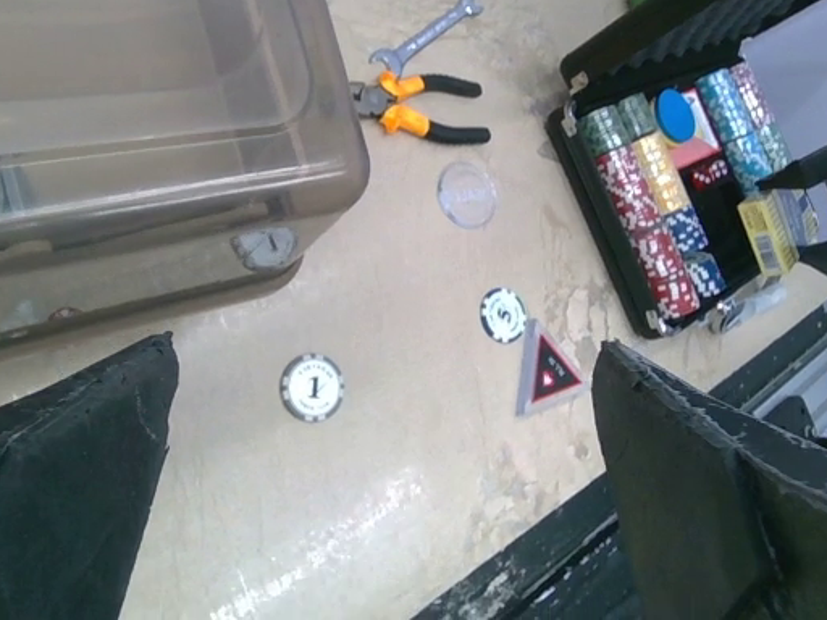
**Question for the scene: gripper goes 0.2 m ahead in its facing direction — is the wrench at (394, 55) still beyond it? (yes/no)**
yes

